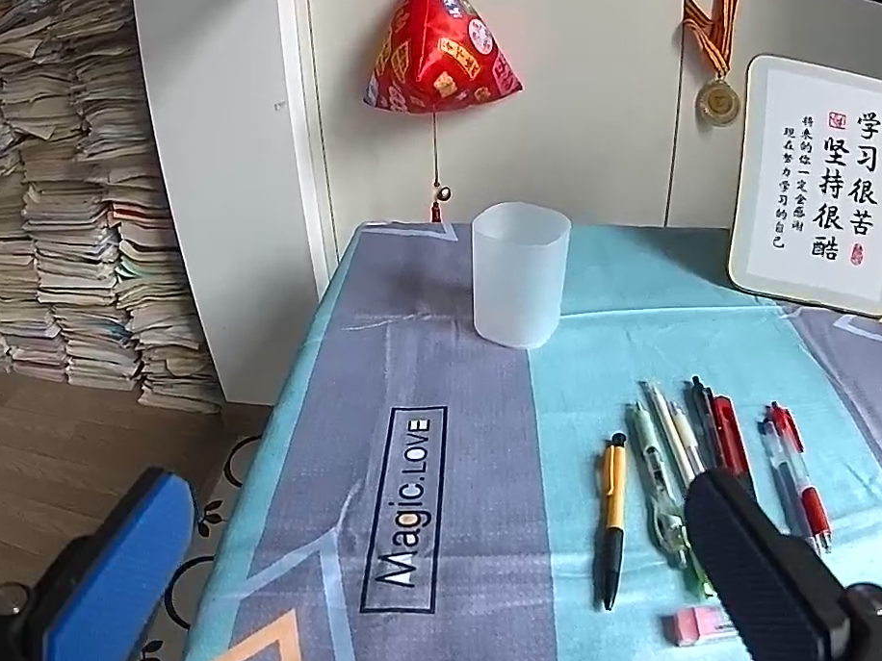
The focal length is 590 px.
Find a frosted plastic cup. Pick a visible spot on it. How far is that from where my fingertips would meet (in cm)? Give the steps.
Where the fingertips would meet: at (445, 459), depth ~ 13.1 cm
Frosted plastic cup: at (509, 304), depth ~ 45.0 cm
Forward = object depth - fingertip depth = 45.0 - 13.1 = 31.9 cm
Right of the fingertips ~ 4.8 cm
Down from the fingertips ~ -3.5 cm
Straight-line distance = sqrt(forward**2 + right**2 + down**2) = sqrt(31.9**2 + 4.8**2 + (-3.5)**2) = 32.4 cm
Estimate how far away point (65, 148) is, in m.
0.918
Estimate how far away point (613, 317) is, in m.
0.500
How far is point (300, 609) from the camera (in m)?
0.277
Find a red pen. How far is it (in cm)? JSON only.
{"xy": [782, 421], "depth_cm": 37.0}
